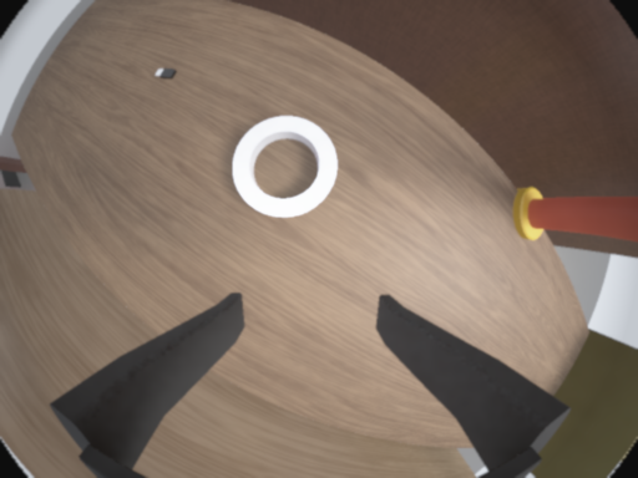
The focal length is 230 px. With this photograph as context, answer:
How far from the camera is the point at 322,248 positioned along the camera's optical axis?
0.272m

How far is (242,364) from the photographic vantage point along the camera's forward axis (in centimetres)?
27.6

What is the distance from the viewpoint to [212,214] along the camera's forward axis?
0.848ft

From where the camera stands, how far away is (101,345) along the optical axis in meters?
0.296

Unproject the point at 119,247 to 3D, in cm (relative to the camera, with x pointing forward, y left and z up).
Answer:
(25.0, 28.8, -1.2)

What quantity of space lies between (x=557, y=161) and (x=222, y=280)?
0.897 meters

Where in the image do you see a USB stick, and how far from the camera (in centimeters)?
[166, 74], 22.7 centimeters

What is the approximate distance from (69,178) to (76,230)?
0.323ft

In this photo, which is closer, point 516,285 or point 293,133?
point 293,133

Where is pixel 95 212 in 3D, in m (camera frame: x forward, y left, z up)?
(0.241, 0.345, 0.041)

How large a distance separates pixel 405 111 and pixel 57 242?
90.1 cm

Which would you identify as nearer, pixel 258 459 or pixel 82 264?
pixel 258 459

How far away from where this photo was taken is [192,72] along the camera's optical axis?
0.781 feet

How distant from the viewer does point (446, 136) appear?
0.893ft

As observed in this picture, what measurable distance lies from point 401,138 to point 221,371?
15.78 inches

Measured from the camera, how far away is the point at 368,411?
299mm

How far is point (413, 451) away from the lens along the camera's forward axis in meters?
0.513

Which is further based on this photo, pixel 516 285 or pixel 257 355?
pixel 516 285
